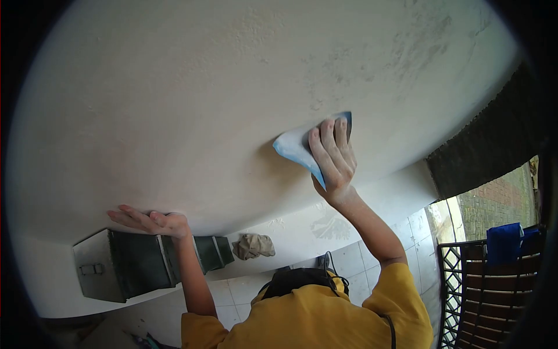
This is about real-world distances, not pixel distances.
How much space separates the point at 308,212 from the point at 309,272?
500mm

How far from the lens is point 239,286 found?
1.360 metres

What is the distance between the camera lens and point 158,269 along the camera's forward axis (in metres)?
0.353

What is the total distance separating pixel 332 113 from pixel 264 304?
40.1cm

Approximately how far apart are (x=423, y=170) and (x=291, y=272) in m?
1.110

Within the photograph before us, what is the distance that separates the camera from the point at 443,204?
149.0 cm

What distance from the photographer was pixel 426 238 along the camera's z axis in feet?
4.237

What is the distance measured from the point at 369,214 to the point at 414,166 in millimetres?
923

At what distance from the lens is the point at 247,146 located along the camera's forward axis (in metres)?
0.194

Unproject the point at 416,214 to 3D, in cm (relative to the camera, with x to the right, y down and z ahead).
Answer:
(136.3, 31.1, 138.2)

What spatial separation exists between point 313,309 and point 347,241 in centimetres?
72.3

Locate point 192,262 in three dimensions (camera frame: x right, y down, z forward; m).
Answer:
(-0.189, 0.172, 0.327)

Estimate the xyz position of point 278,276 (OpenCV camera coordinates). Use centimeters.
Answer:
(-0.2, 27.0, 47.3)

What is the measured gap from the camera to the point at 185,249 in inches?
12.69

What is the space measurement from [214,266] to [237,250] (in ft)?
0.629

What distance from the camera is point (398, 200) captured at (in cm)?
100.6

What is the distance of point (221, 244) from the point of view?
923mm

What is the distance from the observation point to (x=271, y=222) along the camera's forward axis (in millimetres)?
938
